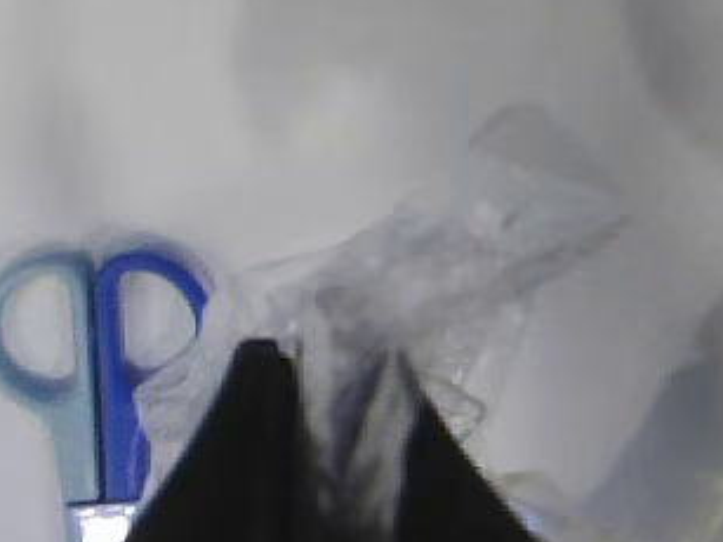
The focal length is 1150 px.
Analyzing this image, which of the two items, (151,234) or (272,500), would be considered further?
(151,234)

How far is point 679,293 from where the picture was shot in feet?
0.87

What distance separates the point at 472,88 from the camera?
254 mm

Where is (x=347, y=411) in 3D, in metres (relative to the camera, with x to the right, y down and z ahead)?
(-0.001, 0.012, 0.103)

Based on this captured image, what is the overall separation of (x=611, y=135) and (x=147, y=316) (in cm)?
11.2

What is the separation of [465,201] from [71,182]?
0.09 metres

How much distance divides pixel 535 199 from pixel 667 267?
3.3cm

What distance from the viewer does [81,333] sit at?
0.26 meters

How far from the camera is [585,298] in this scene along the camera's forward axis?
0.869ft

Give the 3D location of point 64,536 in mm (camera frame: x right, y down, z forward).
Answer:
(-68, 60, 273)

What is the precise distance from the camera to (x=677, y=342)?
0.27m

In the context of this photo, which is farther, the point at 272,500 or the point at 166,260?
the point at 166,260

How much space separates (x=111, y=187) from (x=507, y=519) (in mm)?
187

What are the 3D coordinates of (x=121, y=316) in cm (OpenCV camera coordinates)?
(-5.4, 1.0, 26.1)

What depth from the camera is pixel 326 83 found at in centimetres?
25.4

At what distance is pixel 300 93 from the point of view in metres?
0.25

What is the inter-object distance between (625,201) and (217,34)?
0.322 ft

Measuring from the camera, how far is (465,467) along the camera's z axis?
0.307 feet

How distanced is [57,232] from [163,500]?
18.0cm

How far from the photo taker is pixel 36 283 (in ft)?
0.86
